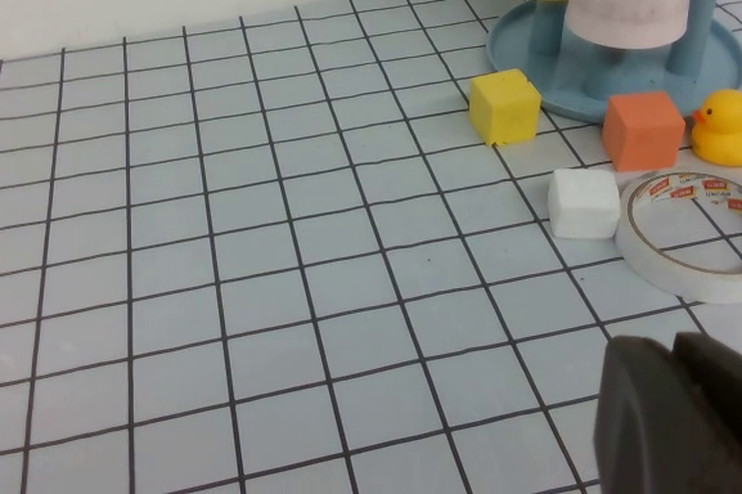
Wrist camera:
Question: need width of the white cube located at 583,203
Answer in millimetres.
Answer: That'd be about 38 mm.

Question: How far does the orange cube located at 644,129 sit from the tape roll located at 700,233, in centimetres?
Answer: Best guess: 6.9 cm.

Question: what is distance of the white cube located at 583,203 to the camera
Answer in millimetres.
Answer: Maybe 436 mm.

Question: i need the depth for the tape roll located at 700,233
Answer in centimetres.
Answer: 45.4 cm, roughly.

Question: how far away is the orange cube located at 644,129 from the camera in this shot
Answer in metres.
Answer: Its depth is about 0.475 m.

